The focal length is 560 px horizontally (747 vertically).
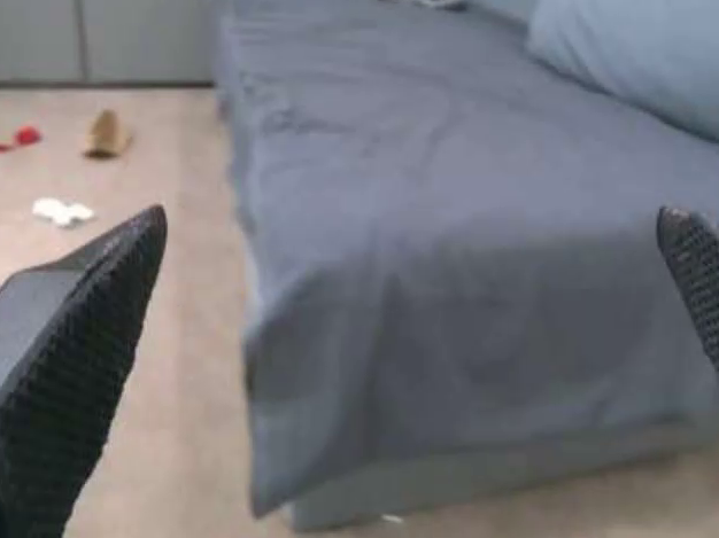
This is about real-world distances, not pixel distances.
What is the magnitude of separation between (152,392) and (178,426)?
2.68 inches

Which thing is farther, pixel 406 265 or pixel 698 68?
pixel 698 68

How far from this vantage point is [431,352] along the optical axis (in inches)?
15.01

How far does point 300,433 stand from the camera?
375 millimetres

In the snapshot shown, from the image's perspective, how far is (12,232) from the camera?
1.039 metres

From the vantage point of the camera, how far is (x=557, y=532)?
618mm

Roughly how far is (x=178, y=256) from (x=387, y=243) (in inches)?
28.61

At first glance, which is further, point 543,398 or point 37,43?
point 37,43

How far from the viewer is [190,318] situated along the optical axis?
872mm

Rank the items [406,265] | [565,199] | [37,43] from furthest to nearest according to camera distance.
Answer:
[37,43] > [565,199] > [406,265]

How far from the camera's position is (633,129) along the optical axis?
2.251 ft

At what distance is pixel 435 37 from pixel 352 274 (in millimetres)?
767

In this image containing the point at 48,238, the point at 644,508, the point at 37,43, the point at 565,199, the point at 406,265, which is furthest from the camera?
the point at 37,43

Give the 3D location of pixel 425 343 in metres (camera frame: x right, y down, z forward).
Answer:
(0.044, 0.037, 0.378)

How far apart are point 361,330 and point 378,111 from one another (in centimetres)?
31.0

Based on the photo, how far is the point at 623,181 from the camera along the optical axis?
20.78 inches

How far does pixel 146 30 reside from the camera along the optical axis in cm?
175.5

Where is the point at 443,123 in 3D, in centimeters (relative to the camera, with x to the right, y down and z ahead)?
(9.4, -12.3, 61.9)

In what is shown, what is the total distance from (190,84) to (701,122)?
156.5 centimetres

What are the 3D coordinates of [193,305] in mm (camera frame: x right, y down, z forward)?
(-266, 43, 901)

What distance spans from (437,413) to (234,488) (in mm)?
322

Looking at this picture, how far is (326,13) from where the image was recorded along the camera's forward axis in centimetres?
112.2
